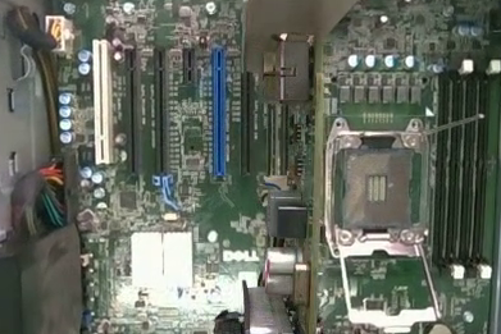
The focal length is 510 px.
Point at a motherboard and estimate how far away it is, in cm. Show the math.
Location: (183, 140)
Opposite edges: (77, 189), (493, 168)
Apparent size = sqrt((493 - 77)**2 + (189 - 168)**2) = 417 px
True size ~ 30.6 cm
Depth = focal length * true size / apparent size = 510 * 30.6 / 417 = 37.4 cm
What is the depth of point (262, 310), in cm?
13.2
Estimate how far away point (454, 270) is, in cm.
36.3
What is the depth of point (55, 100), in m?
0.361
